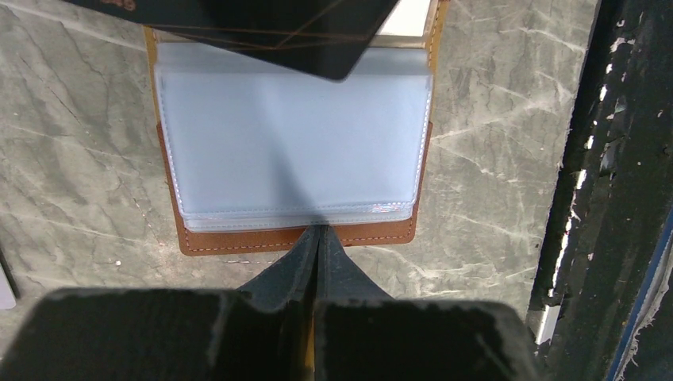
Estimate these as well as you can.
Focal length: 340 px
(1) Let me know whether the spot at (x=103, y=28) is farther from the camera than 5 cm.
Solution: Yes.
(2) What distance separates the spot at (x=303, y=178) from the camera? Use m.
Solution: 0.130 m.
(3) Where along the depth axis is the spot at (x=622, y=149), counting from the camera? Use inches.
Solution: 6.4 in.
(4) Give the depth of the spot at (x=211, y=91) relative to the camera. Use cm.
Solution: 11.2 cm.
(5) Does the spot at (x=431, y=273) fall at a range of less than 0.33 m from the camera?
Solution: Yes.
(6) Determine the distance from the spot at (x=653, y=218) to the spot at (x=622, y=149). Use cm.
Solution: 5.2 cm.
